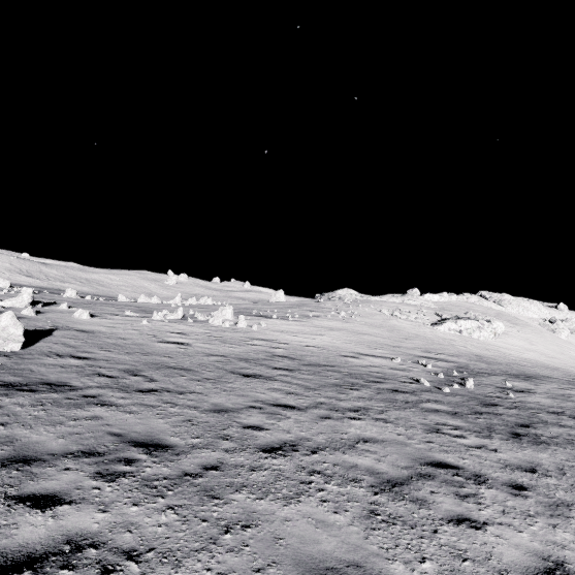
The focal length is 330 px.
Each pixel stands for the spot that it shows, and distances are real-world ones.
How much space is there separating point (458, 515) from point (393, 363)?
1429 centimetres

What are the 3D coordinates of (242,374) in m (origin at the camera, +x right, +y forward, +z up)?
(-1.69, 12.20, -3.21)

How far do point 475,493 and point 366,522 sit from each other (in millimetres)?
2624

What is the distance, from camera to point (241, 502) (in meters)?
4.66

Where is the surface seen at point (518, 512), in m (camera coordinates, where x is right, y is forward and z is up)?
(3.78, 5.65, -3.69)

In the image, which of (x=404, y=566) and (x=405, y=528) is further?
(x=405, y=528)

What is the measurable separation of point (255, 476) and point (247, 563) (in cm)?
180

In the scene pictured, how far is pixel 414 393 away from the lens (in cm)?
1310

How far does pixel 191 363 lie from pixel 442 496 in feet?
30.6

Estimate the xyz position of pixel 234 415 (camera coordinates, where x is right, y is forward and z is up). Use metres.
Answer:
(-1.28, 7.98, -3.08)

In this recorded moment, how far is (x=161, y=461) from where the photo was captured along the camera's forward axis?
5.36 m

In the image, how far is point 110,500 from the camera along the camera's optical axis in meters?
4.22

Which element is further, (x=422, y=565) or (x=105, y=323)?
(x=105, y=323)

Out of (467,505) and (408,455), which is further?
(408,455)

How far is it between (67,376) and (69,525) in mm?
6403

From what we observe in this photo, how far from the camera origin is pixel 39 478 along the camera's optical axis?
4407 millimetres

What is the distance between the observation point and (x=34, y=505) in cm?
389

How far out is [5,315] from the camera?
11.4 metres

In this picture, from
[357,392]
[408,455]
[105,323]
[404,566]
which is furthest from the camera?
[105,323]

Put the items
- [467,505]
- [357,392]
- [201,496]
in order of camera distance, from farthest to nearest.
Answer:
[357,392] → [467,505] → [201,496]

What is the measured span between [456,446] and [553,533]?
307 cm

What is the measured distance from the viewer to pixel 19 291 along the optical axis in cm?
3418

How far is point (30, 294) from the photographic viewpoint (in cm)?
2222
